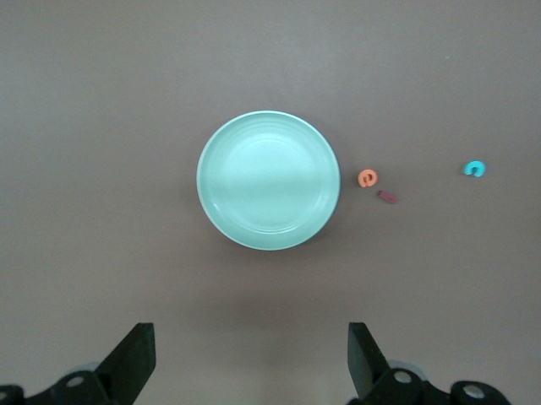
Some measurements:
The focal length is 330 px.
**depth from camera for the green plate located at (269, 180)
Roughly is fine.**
19 in

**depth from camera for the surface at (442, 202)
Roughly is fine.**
19 in

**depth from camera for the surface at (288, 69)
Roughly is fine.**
17 in

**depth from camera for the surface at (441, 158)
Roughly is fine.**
18 in

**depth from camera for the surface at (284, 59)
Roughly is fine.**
17 in

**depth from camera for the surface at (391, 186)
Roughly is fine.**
19 in

